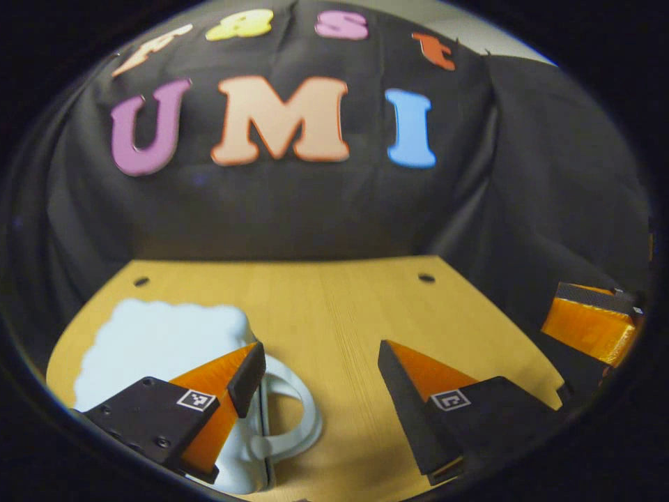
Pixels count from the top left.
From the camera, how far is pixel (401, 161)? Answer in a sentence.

The camera sees pixel (401, 161) at a depth of 57.4 cm.

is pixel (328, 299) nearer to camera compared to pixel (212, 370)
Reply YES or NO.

NO

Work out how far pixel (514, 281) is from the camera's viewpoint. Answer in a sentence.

The depth at pixel (514, 281) is 66.7 cm.

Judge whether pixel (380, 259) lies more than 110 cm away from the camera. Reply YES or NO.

NO

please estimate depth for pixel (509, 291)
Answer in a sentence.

The distance from the camera to pixel (509, 291) is 68.0 cm.

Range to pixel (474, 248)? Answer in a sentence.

Pixel (474, 248) appears at a camera distance of 71.2 cm.

